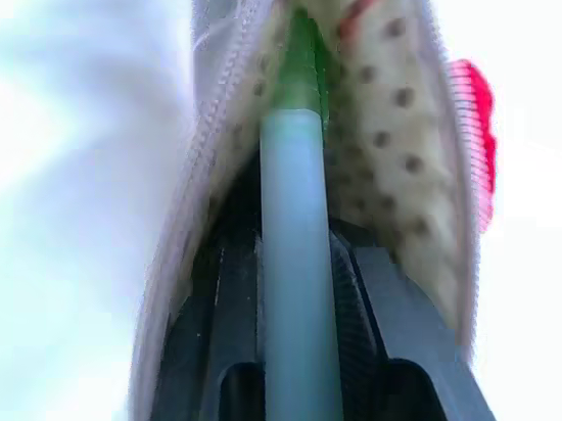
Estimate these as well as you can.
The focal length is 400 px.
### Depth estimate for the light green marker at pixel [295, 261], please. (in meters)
Looks like 0.068 m.

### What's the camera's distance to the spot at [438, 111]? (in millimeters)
The spot at [438, 111] sits about 67 mm away.

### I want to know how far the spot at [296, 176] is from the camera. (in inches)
2.8 in, roughly.

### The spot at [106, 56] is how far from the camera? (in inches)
The spot at [106, 56] sits about 7.4 in away.

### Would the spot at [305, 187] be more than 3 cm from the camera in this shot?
Yes.

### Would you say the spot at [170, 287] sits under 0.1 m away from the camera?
Yes.

